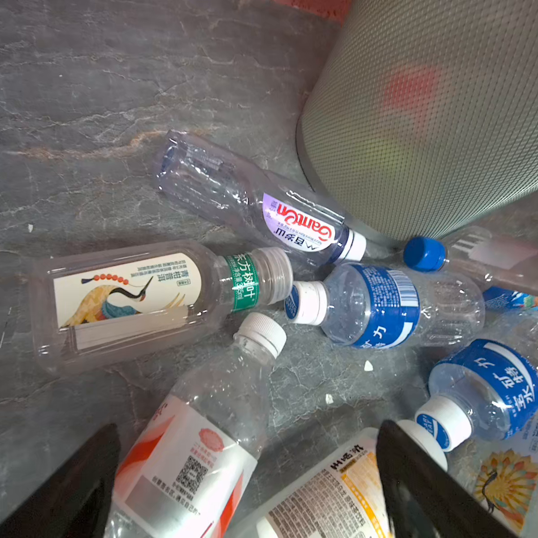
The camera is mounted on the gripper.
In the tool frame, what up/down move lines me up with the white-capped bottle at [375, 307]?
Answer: Down: 32 mm
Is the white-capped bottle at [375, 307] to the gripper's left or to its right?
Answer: Right
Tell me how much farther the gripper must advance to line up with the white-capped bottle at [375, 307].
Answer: 116 mm
